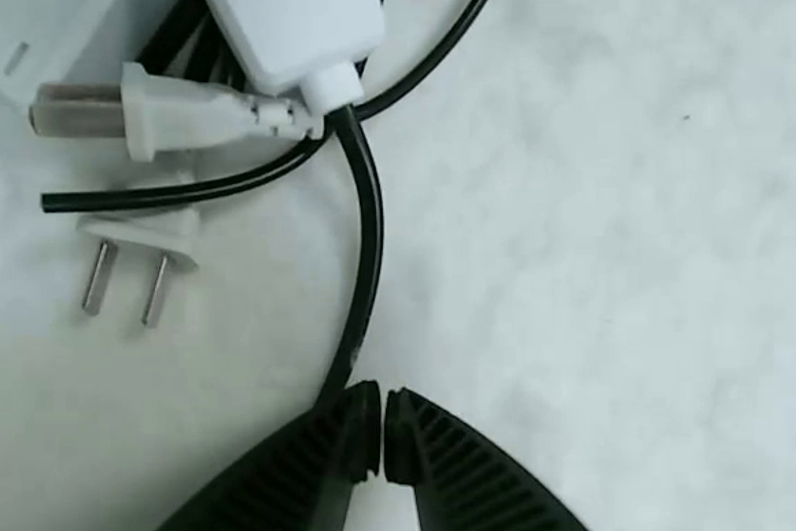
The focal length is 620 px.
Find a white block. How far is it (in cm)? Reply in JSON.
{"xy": [299, 36], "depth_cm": 11.4}
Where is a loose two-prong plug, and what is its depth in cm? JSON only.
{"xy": [136, 233], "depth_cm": 13.4}
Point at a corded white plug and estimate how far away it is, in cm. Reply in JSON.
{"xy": [162, 110], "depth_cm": 11.7}
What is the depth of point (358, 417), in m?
0.118
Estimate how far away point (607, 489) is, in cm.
13.6
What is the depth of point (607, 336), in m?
0.139
